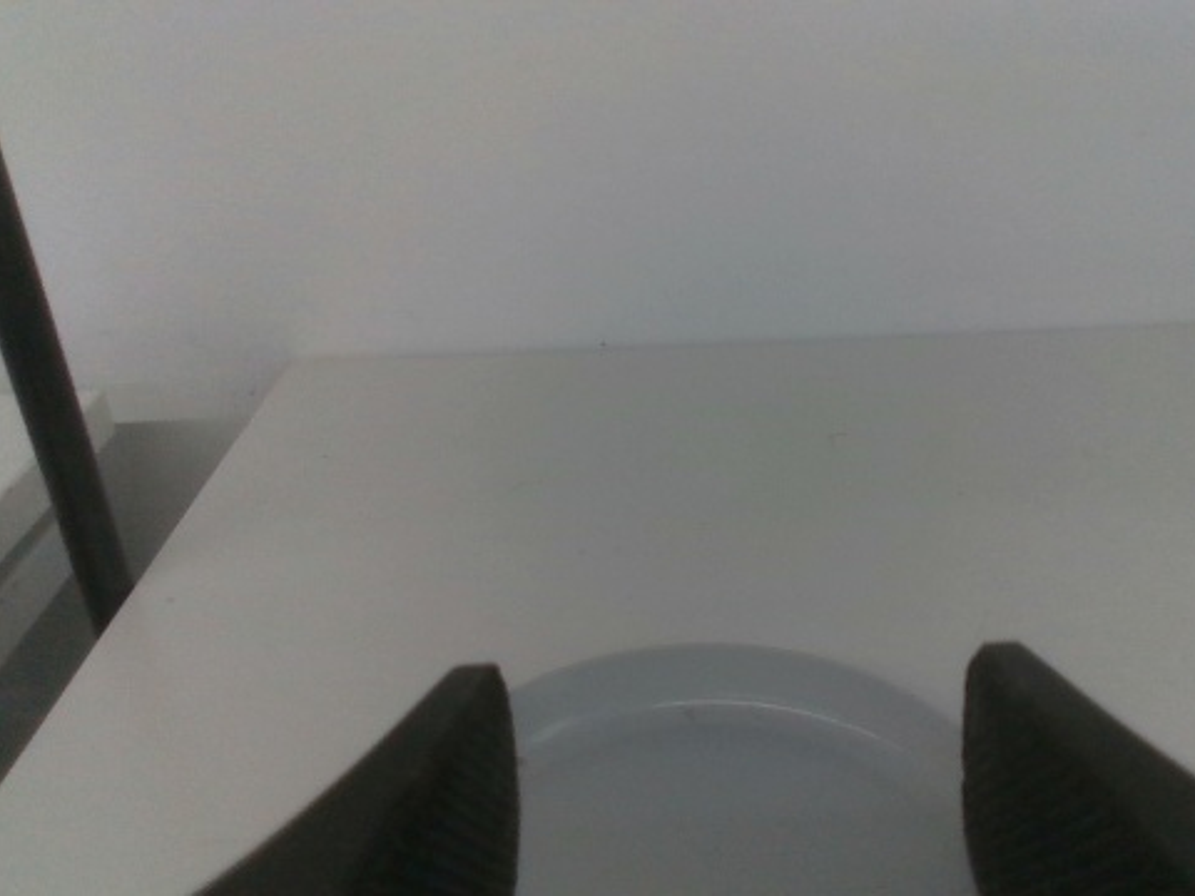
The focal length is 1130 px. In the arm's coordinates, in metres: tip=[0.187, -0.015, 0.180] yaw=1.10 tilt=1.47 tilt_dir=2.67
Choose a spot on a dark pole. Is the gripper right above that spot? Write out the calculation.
Dark pole: pixel (18, 297)
Spot straight below the gripper: below the picture
Gap right in the picture ≈ -0.242 m
Gap up in the picture ≈ 0.282 m
Picture right, in the arm's axes = (cos(yaw), sin(yaw)) = (cos(1.10), sin(1.10)) = (0.454, 0.891)
Picture up, in the arm's axes = (-sin(yaw), cos(yaw)) = (-0.891, 0.454)
Move = gap right · picture right + gap up · picture up = -0.242 · (0.454, 0.891) + 0.282 · (-0.891, 0.454) = (-0.361, -0.088) m
Goal = tip + move = (0.187, -0.015) + (-0.361, -0.088) = (-0.174, -0.103) m
Distance to move = √((-0.361)² + (-0.088)²) = 0.372 m
Lined up (within 0.02 m)? 0.372 ≥ 0.02, so no
